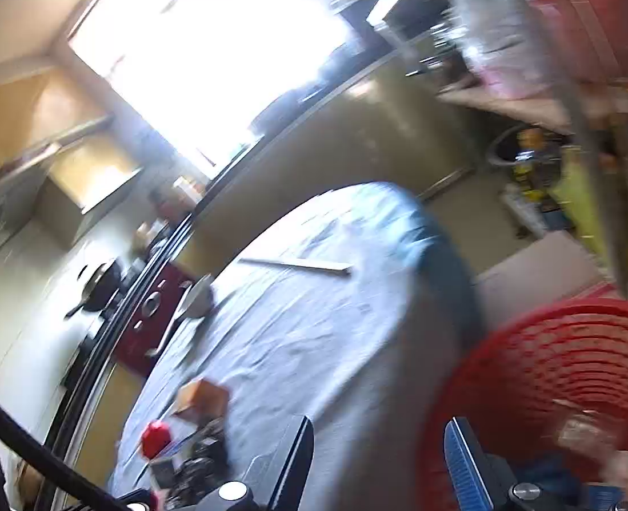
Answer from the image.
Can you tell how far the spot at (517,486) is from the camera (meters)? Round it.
0.06 meters.
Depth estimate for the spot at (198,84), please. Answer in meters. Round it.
2.04 meters.
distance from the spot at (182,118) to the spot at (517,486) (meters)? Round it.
2.51 meters.
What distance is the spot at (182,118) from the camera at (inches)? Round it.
85 inches.
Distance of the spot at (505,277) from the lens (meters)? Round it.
0.46 meters.
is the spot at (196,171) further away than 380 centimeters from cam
Nope.
